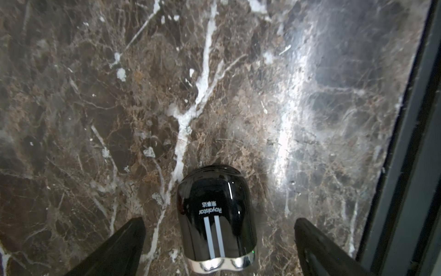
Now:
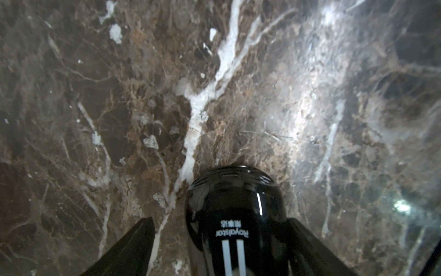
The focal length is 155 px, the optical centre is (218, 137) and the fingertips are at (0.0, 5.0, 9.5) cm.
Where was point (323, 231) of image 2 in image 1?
[286, 212]
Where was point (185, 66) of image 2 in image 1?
[173, 95]
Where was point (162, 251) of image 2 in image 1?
[161, 243]
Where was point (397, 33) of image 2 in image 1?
[314, 67]
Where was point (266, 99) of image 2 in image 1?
[232, 115]
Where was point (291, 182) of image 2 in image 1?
[257, 175]
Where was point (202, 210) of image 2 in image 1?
[188, 197]
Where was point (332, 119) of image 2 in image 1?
[280, 126]
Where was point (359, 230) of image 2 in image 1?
[312, 208]
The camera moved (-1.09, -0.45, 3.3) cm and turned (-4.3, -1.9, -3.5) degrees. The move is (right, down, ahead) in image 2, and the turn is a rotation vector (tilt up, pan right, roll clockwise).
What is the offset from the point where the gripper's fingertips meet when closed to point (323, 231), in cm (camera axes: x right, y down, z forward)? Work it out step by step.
Same point in image 1: (286, 212)
Lens distortion: small
Corrected for the turn = (286, 212) rotated by (4.3, 1.9, 3.5) degrees = (286, 203)
Disparity in x = 286 - 323 = -37 px
Pixels from centre = 286 - 218 = 68 px
Depth = (focal length * move right - pixels from centre * move ahead) / disparity = (155 * (-1.09) - 68 * 3.3) / (-37) = (-168.95 - 224.4) / (-37) = -393.35 / (-37) = 10.6 cm
Right of the camera ~ 7.2 cm
Down from the camera ~ 6.0 cm
From the fingertips = (right, down, depth) - fingertips = (7.2, 6.0, 10.6) - (0.0, 5.0, 9.5) = (7.2, 1.0, 1.1) cm
Would the fingertips close on that exact spot? no
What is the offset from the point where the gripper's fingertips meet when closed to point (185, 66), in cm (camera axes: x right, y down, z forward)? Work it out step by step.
Same point in image 1: (173, 95)
Lens distortion: small
Corrected for the turn = (173, 95) rotated by (4.3, 1.9, 3.5) degrees = (181, 80)
Disparity in y = 80 - 66 = 14 px
Pixels from centre = 80 - 137 = -57 px
Depth = (focal length * move down - pixels from centre * move ahead) / disparity = (155 * (-0.45) - (-57) * 3.3) / 14 = (-69.75 - (-188.1)) / 14 = 118.35 / 14 = 8.5 cm
Right of the camera ~ -1.8 cm
Down from the camera ~ -3.6 cm
From the fingertips = (right, down, depth) - fingertips = (-1.8, -3.6, 8.5) - (0.0, 5.0, 9.5) = (-1.8, -8.6, -1.0) cm
Would the fingertips close on that exact spot? no
